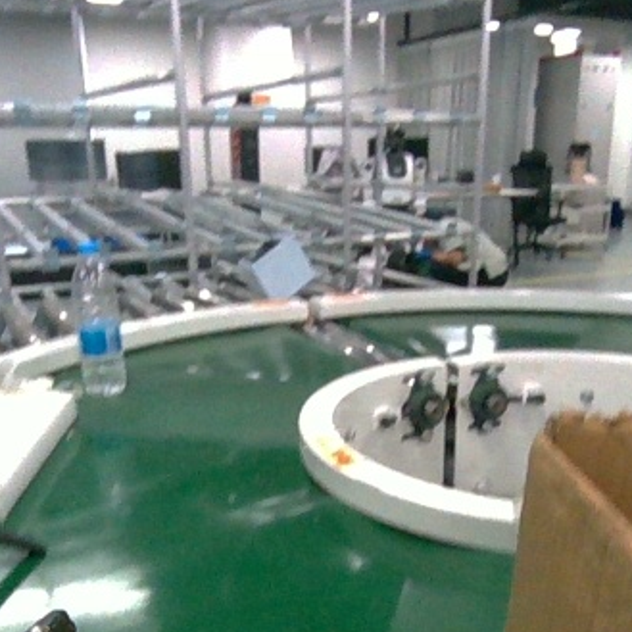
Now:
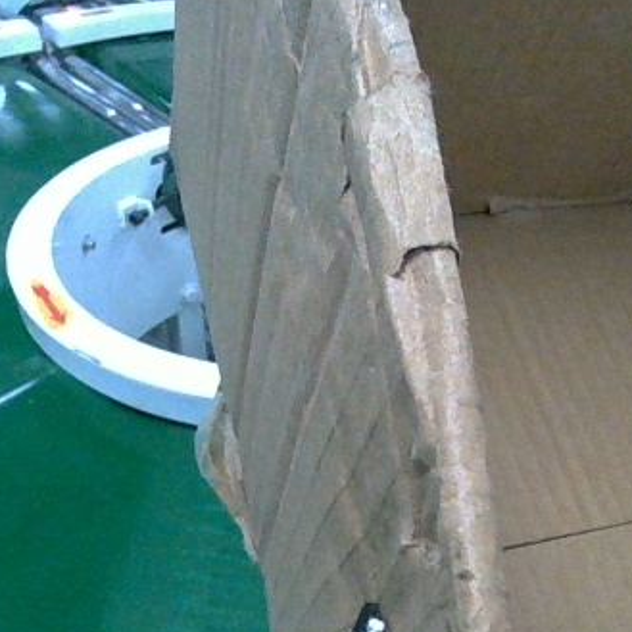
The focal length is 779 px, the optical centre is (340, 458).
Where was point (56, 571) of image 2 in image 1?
[344, 624]
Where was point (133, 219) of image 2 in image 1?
[384, 422]
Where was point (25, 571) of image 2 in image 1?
[319, 622]
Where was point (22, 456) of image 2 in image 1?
[310, 551]
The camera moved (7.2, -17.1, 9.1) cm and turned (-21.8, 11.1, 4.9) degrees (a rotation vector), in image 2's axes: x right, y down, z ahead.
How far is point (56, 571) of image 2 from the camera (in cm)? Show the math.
Match in image 1: (344, 624)
Lens distortion: small
With the camera's turn undone = (344, 624) rotated by (21.8, -11.1, -4.9) degrees = (192, 329)
Disparity in y = 329 - 571 = -242 px
Pixels from centre = 329 - 458 = -129 px
Depth = (focal length * move down - pixels from centre * move ahead) / disparity = (779 * (-17.1) - (-129) * 9.1) / (-242) = (-13320.9 - (-1173.9)) / (-242) = -12147 / (-242) = 50.2 cm
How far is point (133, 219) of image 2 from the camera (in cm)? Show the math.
Match in image 1: (384, 422)
Lens distortion: small
With the camera's turn undone = (384, 422) rotated by (21.8, -11.1, -4.9) degrees = (210, 104)
Disparity in y = 104 - 219 = -115 px
Pixels from centre = 104 - 458 = -354 px
Depth = (focal length * move down - pixels from centre * move ahead) / disparity = (779 * (-17.1) - (-354) * 9.1) / (-115) = (-13320.9 - (-3221.4)) / (-115) = -10099.5 / (-115) = 87.8 cm
